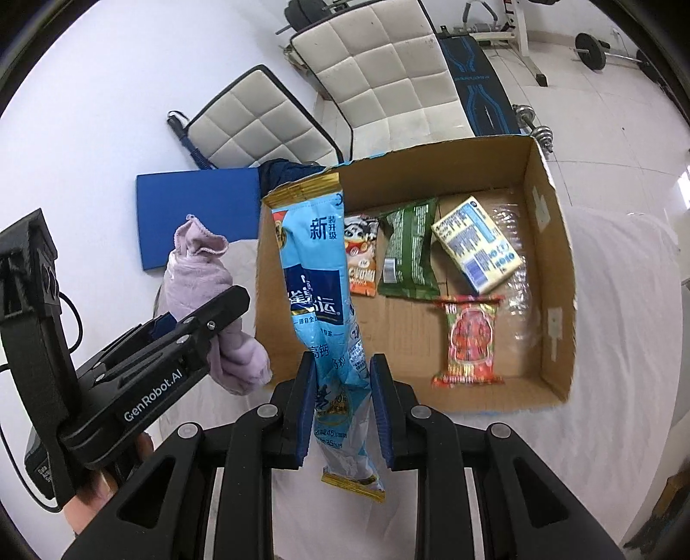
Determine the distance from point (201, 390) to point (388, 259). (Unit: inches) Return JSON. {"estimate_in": 16.6}
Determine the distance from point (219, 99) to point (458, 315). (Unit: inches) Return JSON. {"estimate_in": 32.0}
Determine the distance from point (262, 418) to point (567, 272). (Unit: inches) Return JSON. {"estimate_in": 10.2}
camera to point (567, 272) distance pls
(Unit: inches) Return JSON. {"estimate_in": 7.0}
